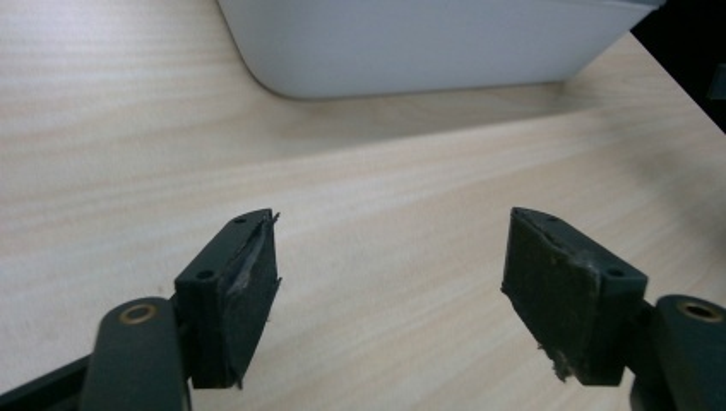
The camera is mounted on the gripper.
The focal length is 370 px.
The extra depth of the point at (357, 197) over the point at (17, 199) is 59 millimeters.
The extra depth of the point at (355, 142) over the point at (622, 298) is 136 millimeters.
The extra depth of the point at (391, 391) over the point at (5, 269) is 30 millimeters.
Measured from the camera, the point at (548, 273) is 80 millimeters away.
